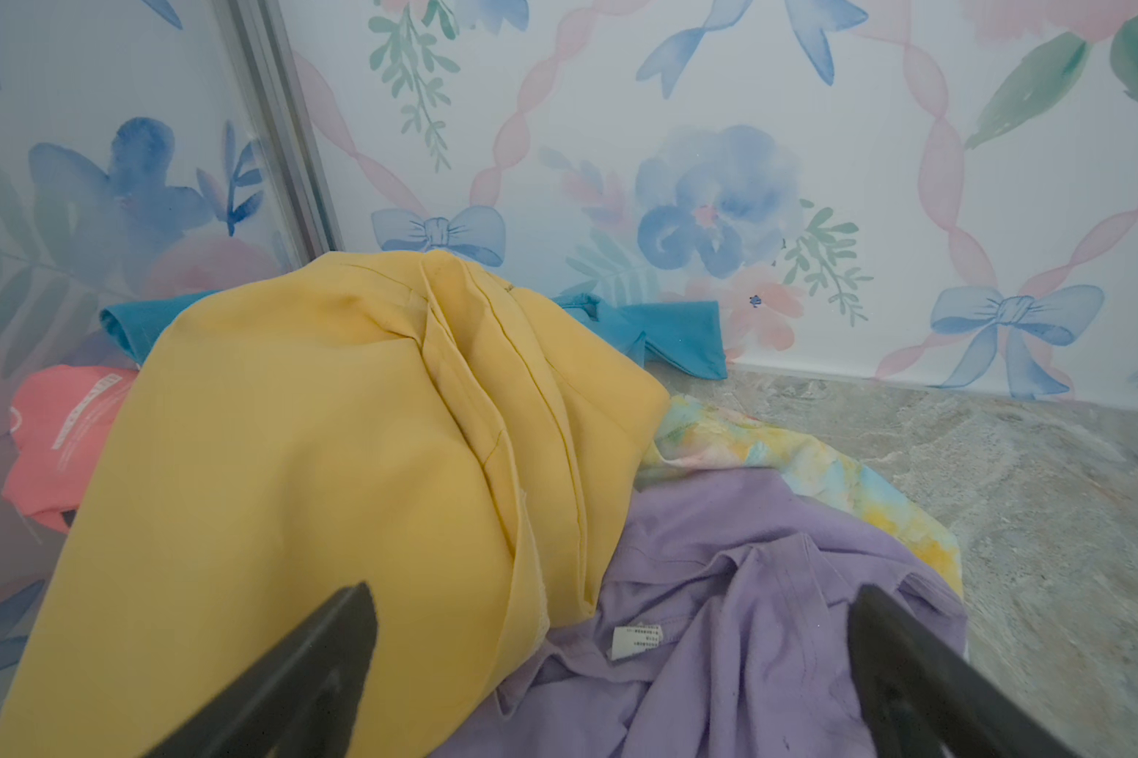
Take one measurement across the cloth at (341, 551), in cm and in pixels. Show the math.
Actual size ~ 19.7 cm
Edge pixels: (102, 460), (546, 629)
Size in pixels = sqrt((546 - 102)**2 + (629 - 460)**2) = 475 px
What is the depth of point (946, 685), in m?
0.068
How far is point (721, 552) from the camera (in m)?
0.287
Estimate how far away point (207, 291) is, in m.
0.413
